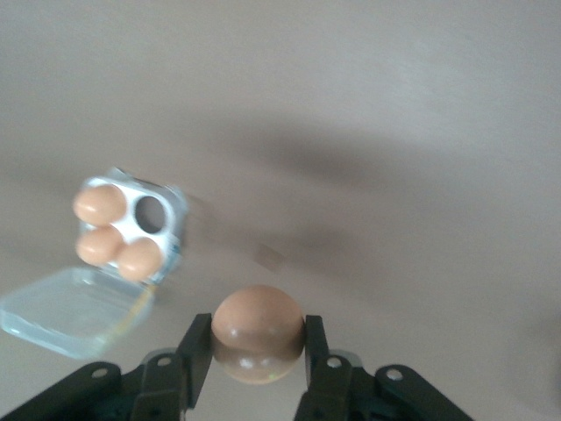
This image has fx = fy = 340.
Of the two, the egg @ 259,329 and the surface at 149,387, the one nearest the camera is the surface at 149,387.
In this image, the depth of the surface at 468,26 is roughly 10 in.
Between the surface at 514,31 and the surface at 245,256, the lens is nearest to the surface at 514,31.
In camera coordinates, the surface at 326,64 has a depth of 12 in.
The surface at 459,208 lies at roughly 12 in from the camera.
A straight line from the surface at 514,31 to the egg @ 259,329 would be 11 in long.
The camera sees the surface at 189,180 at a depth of 14 in.
